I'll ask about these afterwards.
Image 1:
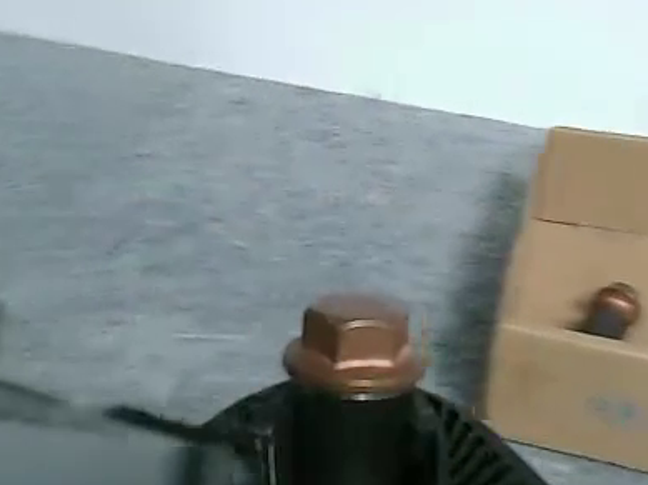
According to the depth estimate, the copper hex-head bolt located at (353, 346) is 4.2 inches from the camera.
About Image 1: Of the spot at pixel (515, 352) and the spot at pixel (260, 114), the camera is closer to the spot at pixel (515, 352).
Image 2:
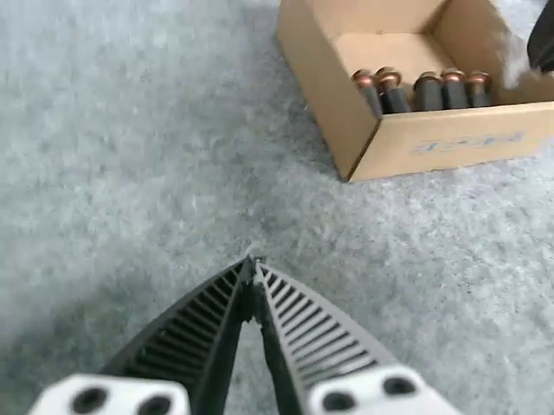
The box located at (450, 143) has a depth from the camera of 9.2 inches.
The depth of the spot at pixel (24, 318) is 6.5 inches.
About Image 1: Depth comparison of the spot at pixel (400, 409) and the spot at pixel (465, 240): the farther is the spot at pixel (465, 240).
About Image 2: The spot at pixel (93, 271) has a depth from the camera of 7.1 inches.
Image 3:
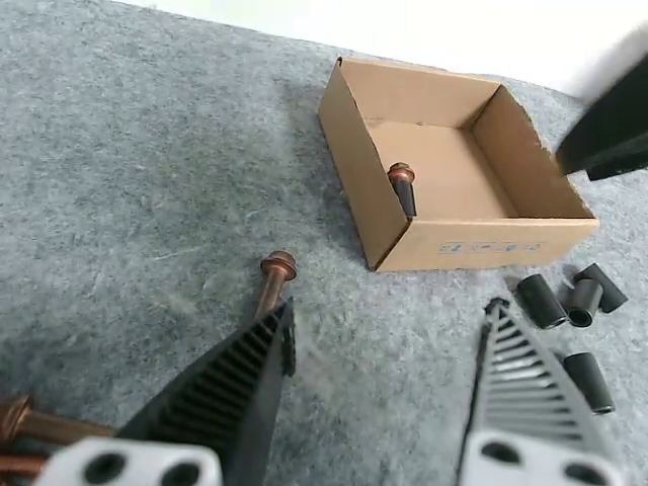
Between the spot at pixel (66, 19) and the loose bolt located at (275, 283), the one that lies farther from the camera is the spot at pixel (66, 19).
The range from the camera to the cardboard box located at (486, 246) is 11.3 inches.
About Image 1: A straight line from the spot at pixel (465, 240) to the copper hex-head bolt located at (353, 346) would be 10.3 inches long.
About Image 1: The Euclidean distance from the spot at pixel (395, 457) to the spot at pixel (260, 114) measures 15.3 inches.
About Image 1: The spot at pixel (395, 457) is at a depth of 4.4 inches.
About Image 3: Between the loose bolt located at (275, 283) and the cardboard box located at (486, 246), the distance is 5.4 inches.
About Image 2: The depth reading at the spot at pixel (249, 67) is 11.1 inches.
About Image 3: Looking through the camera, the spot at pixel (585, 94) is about 21.3 inches away.
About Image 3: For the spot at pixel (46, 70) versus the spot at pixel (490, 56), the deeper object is the spot at pixel (490, 56).
